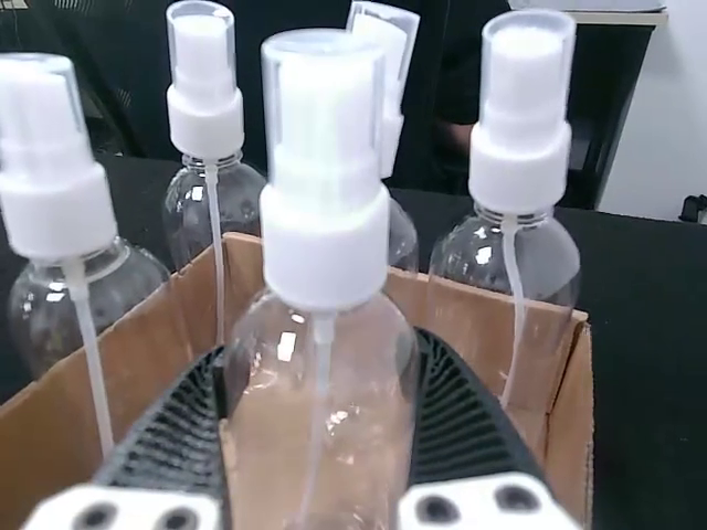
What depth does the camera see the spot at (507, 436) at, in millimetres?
92 millimetres or so.
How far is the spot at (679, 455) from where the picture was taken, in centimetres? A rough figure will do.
18 centimetres or so.
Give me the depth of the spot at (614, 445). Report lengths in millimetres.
I'd say 186 millimetres.
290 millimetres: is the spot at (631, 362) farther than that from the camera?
no
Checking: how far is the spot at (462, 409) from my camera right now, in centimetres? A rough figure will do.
I'd estimate 10 centimetres.
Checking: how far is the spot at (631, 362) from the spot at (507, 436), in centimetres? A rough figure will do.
Just about 16 centimetres.
